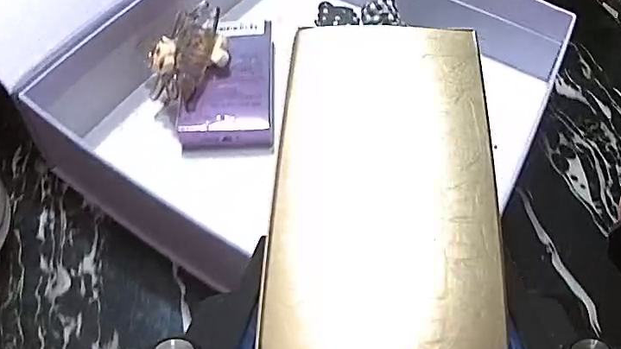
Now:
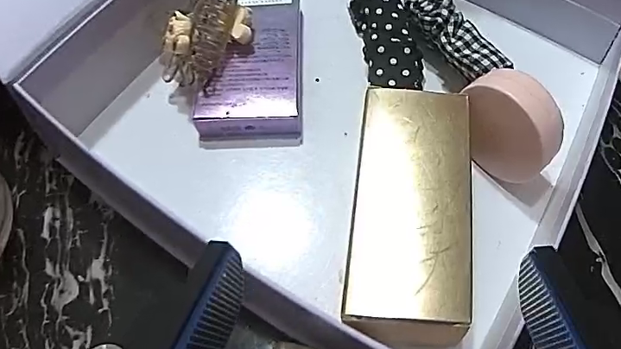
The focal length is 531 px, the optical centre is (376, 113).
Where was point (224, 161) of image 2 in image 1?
[205, 168]
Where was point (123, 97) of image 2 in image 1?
[116, 112]
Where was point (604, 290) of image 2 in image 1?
[553, 279]
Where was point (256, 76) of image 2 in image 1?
[232, 94]
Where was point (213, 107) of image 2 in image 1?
[194, 121]
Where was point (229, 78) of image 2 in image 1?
[208, 96]
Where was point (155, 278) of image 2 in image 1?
[141, 270]
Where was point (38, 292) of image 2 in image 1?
[32, 285]
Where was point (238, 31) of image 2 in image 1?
[217, 55]
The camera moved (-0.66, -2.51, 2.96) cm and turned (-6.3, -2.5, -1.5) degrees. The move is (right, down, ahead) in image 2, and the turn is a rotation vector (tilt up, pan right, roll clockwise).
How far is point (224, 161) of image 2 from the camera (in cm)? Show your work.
Same point in image 1: (205, 168)
Lens distortion: too large to triangulate
Depth ≈ 24.2 cm
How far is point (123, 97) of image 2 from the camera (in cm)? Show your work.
Same point in image 1: (116, 112)
Lens distortion: too large to triangulate
Depth ≈ 25.6 cm
